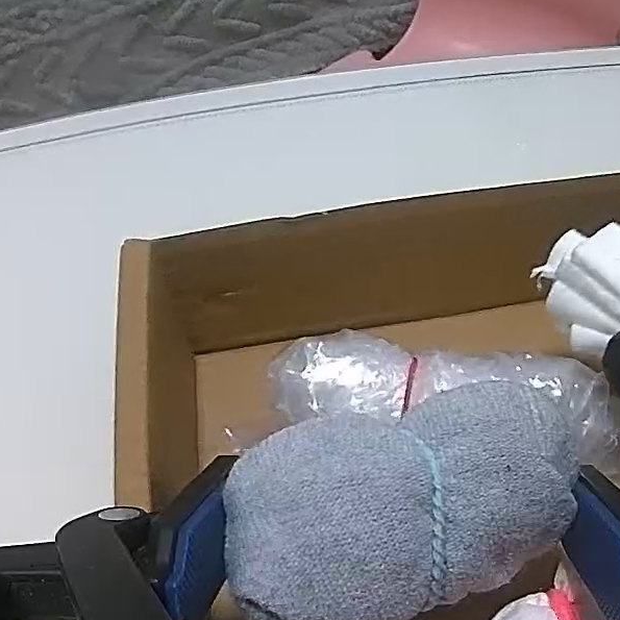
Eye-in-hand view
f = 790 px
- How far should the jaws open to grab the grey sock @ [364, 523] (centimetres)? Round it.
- About 3 cm.
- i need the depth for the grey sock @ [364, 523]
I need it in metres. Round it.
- The grey sock @ [364, 523] sits about 0.12 m away.
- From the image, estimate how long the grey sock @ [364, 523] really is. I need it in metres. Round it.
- Roughly 0.06 m at its longest.
